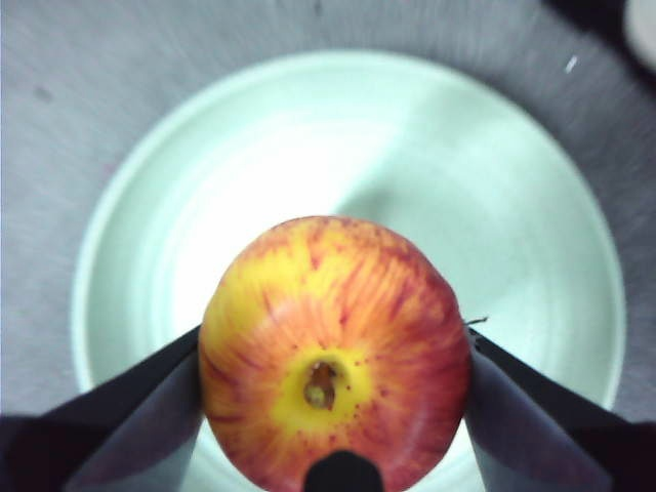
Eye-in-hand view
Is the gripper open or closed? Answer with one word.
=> Open
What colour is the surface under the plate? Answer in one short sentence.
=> The surface is grey.
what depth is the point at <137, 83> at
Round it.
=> 8 in.
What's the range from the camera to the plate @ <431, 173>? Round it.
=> 7 in.
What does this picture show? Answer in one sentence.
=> A gripper is holding a red and yellow apple above a pale green plate on a grey surface.
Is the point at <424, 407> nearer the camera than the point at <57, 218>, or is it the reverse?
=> The point at <424, 407>.
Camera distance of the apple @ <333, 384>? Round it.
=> 4 in.
